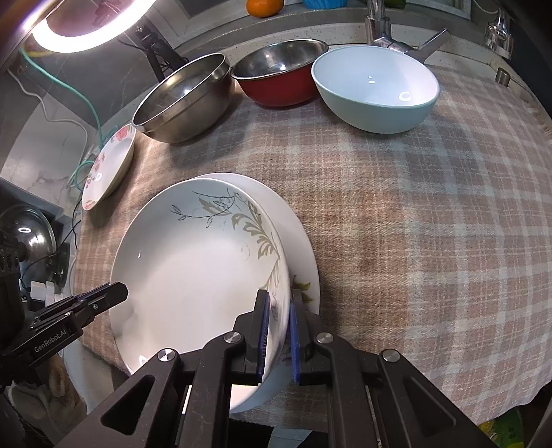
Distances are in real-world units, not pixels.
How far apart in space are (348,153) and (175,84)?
27.0cm

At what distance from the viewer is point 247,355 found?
2.71 inches

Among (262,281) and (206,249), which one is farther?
(206,249)

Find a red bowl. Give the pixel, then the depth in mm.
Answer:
(280, 78), 166 mm

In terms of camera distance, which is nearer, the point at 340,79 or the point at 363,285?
the point at 363,285

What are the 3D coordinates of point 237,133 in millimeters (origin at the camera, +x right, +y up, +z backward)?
(-44, 103, -228)

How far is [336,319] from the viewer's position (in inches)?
5.46

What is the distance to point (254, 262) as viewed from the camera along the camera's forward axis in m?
0.147

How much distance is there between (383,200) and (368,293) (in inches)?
2.89

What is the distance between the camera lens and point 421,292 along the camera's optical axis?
12.4cm

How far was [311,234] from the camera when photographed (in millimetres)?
167

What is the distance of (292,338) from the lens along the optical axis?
8.4 centimetres

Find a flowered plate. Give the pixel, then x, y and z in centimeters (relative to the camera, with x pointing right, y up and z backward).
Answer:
(298, 235), at (1.4, -0.7, -13.6)

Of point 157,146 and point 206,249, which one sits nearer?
point 206,249

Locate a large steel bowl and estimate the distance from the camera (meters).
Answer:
(186, 99), 0.175 meters

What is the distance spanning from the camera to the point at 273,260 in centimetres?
13.6

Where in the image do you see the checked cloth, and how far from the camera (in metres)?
(417, 224), 0.141 metres

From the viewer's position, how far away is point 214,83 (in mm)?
185

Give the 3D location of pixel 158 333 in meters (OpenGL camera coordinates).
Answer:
(-0.107, -0.096, -0.154)

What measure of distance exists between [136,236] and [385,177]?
231mm

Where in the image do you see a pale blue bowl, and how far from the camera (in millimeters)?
(378,88), 159 millimeters

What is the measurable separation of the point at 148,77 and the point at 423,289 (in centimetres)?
64.1
